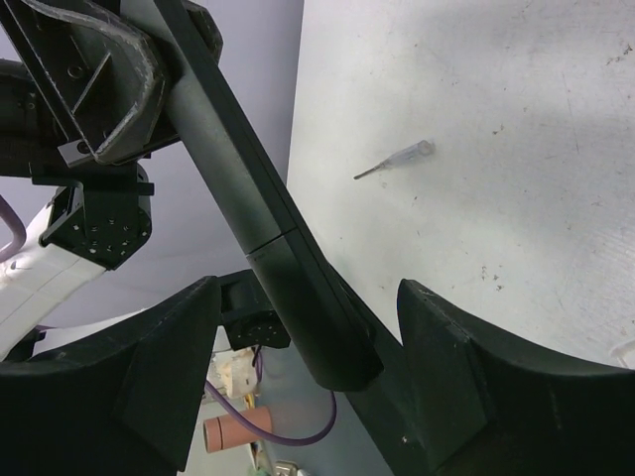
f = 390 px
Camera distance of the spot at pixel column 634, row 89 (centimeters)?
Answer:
About 19.1cm.
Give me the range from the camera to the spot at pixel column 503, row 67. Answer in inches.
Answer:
Roughly 10.2in from the viewpoint.
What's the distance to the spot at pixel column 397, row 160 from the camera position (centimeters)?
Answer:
About 36.5cm from the camera.
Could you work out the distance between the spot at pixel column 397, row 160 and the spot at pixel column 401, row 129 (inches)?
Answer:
~1.2in
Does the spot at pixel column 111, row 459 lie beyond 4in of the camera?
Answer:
no
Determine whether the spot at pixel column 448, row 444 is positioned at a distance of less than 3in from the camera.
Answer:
no
